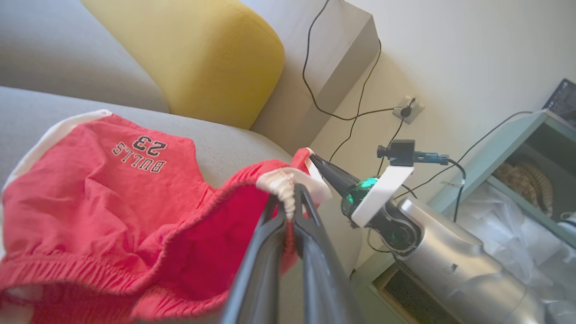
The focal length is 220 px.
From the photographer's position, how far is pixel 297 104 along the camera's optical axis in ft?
2.79

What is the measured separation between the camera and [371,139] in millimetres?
946

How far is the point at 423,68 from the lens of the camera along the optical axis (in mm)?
865

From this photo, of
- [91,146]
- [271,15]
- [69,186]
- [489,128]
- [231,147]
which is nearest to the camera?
[69,186]

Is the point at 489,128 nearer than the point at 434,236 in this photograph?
No

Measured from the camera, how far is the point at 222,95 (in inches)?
28.52

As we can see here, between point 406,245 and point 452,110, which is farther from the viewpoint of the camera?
point 452,110

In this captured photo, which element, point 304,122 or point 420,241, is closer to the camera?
point 420,241

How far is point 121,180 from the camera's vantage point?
23.9cm

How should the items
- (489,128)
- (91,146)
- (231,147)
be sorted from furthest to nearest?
(489,128), (231,147), (91,146)

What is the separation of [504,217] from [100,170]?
0.93 metres

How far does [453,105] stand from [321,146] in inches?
21.42

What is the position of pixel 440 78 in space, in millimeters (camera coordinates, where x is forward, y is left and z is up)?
(838, -594, 361)

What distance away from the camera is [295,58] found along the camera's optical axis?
83.9 cm

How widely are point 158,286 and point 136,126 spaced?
242 millimetres

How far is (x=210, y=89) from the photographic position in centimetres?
68.9

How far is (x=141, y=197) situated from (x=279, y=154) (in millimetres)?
483

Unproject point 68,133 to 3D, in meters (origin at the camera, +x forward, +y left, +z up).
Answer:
(0.235, 0.246, 0.042)

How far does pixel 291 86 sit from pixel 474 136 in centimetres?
70.8

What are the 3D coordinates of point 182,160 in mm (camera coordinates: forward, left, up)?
(313, 151, 16)

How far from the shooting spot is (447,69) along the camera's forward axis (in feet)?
2.71

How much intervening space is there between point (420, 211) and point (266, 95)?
0.73 metres

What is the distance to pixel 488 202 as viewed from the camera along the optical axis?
63.9 centimetres
